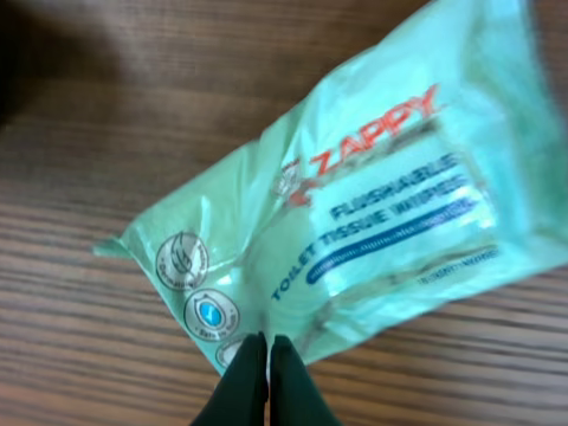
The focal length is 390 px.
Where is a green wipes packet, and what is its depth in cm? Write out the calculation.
Position in the image: (395, 202)
Edges: (144, 269), (556, 110)
Apparent span = sqrt((556 - 144)^2 + (269 - 110)^2) = 442 px
Real span ≈ 14.0 cm
Distance = focal length * real span / apparent span = 390 * 14.0 / 442 = 12.4 cm
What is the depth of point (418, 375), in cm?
14.7
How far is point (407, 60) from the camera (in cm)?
10.5
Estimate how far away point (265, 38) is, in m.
0.114
